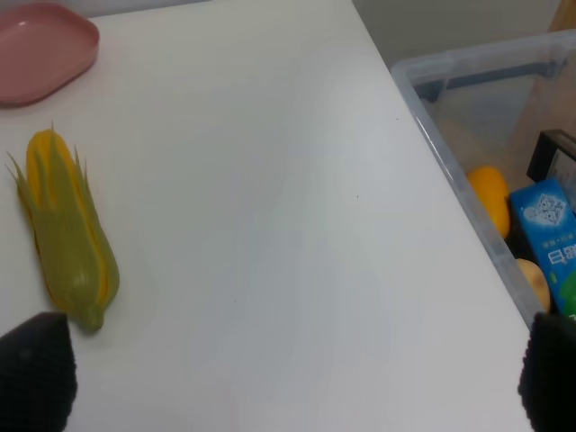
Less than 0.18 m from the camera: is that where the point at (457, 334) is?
No
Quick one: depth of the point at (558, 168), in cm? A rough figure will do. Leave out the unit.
70
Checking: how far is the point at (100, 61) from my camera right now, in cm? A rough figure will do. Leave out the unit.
57
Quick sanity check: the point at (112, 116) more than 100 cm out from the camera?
No
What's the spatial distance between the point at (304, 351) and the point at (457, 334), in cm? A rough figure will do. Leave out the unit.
11
